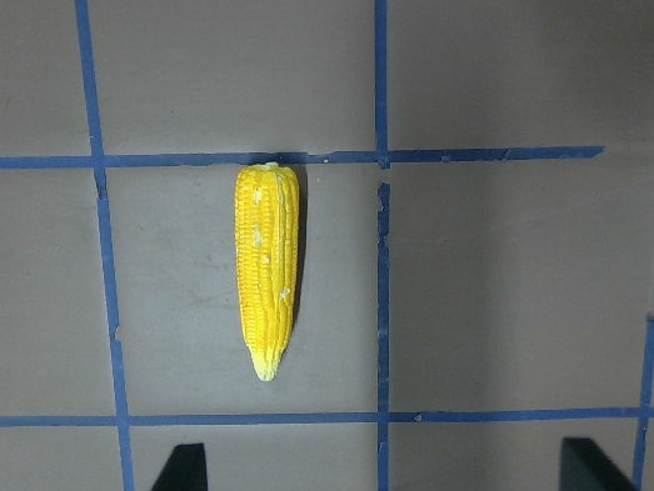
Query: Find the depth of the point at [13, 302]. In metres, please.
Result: I'd estimate 0.517m.
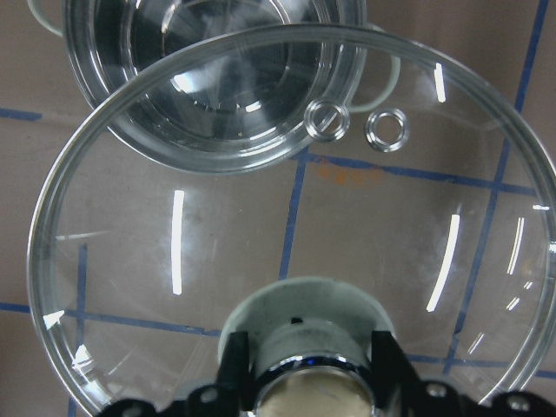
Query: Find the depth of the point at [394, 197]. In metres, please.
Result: I'd estimate 0.478m.
